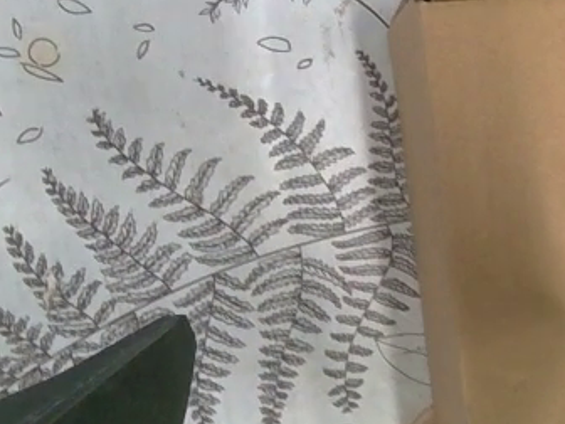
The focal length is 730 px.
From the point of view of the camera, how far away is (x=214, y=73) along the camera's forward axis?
0.655 feet

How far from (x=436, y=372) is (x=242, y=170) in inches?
2.96

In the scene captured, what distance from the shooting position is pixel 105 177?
0.201m

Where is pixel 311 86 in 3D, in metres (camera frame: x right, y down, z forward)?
(0.009, -0.034, 0.199)

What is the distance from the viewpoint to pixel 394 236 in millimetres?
200

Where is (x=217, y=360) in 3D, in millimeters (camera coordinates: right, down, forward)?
(-17, 41, 203)

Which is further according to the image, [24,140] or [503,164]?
[24,140]

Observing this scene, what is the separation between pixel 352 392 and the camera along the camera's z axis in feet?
0.664

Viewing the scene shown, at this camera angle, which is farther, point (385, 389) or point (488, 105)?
point (385, 389)

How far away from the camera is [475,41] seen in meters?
0.147

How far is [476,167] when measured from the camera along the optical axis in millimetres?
148

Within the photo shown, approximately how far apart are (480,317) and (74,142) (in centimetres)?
11.5

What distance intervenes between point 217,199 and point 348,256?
0.127 ft

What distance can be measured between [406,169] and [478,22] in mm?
58

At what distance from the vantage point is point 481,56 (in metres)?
0.147

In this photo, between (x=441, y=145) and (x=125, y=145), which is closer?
(x=441, y=145)

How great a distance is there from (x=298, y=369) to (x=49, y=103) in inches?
3.77

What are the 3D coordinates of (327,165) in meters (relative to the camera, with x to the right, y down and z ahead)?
(0.013, -0.013, 0.200)

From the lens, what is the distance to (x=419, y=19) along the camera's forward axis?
148mm

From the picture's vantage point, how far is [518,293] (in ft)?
0.488

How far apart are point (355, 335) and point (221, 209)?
0.051 meters
